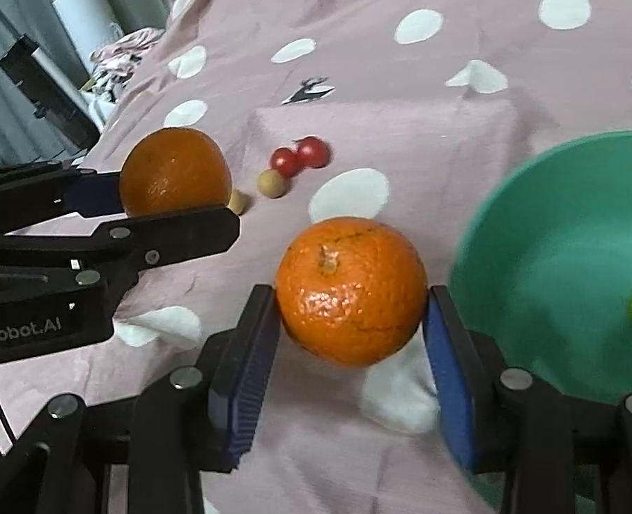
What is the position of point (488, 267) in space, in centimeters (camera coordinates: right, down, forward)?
(8.7, 0.7, 20.4)

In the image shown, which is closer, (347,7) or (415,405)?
(415,405)

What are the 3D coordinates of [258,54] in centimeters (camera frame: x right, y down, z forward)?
(-9.8, -32.0, 62.6)

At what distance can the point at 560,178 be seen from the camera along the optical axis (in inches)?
8.09

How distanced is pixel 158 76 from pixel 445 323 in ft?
2.365

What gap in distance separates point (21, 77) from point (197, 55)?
959mm

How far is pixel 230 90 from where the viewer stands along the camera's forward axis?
572 millimetres

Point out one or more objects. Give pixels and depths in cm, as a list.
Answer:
- green bowl (554, 208): 21.6 cm

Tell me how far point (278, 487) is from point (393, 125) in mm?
303

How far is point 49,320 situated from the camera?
3.63 inches

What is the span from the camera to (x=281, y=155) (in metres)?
0.391

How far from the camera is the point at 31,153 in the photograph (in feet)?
6.245

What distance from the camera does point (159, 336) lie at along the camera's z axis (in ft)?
0.928

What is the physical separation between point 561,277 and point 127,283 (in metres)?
0.225

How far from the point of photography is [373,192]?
13.59 inches

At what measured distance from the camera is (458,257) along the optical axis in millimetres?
180

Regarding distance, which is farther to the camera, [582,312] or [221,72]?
[221,72]

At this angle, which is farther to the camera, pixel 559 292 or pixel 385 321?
pixel 559 292
